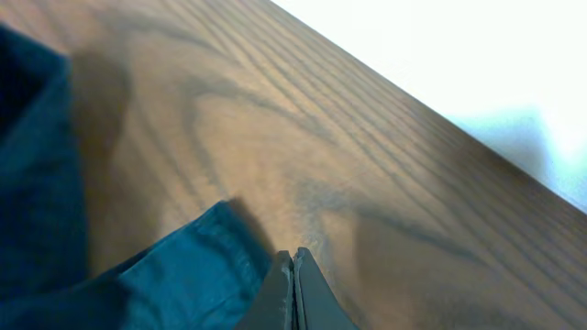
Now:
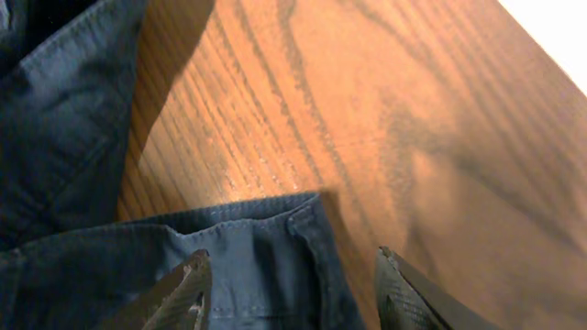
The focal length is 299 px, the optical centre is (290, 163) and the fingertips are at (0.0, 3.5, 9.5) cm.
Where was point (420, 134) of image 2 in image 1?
[324, 195]
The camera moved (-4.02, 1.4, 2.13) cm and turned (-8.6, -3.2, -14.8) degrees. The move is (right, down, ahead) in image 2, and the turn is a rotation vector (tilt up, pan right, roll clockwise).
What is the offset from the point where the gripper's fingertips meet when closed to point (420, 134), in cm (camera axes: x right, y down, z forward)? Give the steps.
In image 1: (324, 195)
Lens distortion: small
With the camera's turn undone = (324, 195) rotated by (8.6, 3.2, 14.8) degrees = (337, 160)
Shift in x = 337 - 420 = -83 px
Pixels from centre = 337 - 290 = 47 px
Depth = (focal length * move right - pixels from centre * move ahead) / shift = (299 * (-4.02) - 47 * 2.13) / (-83) = (-1201.98 - 100.11) / (-83) = -1302.09 / (-83) = 15.7 cm
Right of the camera = (x - centre x) * depth / focal length = (420 - 290) * 15.7 / 299 = 6.8 cm
Down from the camera = (y - centre y) * depth / focal length = (134 - 163) * 15.7 / 299 = -1.5 cm
Offset = (right, down, depth) - fingertips = (6.8, -1.5, 15.7) - (0.0, 3.5, 9.5) = (6.8, -5.0, 6.2) cm
Is that point where the fingertips would close? no
